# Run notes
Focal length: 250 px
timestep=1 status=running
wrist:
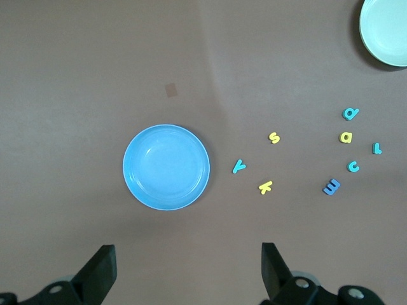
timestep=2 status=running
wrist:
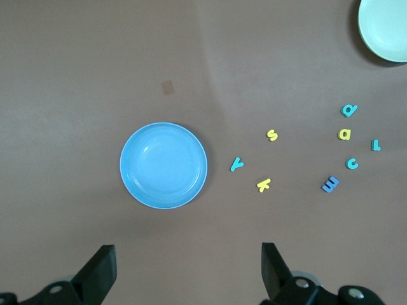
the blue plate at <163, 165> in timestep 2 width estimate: 0.198m
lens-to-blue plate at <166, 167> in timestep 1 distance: 0.578m
